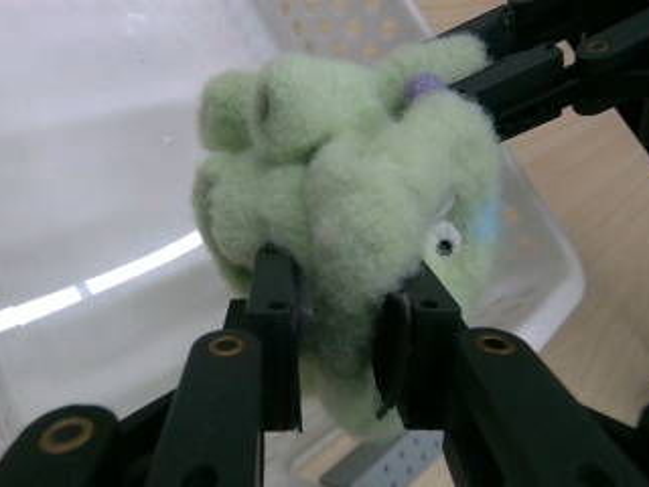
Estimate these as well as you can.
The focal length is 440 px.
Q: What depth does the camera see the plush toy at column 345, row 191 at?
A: About 3.2 inches.
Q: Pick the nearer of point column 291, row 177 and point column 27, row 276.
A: Point column 291, row 177.
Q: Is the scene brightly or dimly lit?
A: Brightly
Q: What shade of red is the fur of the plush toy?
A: The fur is pale green, not red.
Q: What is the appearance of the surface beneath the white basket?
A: The surface is light brown with a wood-like appearance.
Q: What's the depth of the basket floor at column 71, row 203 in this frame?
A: About 6.9 inches.
